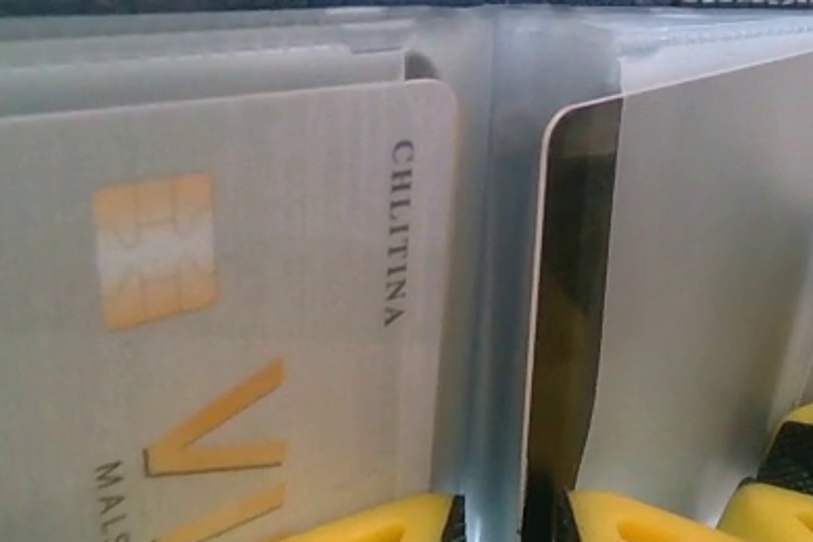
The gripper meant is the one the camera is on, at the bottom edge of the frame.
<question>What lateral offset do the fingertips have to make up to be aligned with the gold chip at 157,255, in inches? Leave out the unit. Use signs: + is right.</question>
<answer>-1.0</answer>
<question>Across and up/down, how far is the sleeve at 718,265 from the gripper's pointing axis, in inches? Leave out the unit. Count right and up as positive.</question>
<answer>1.0, 0.9</answer>
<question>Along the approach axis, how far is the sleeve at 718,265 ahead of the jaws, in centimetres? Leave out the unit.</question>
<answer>1.9</answer>
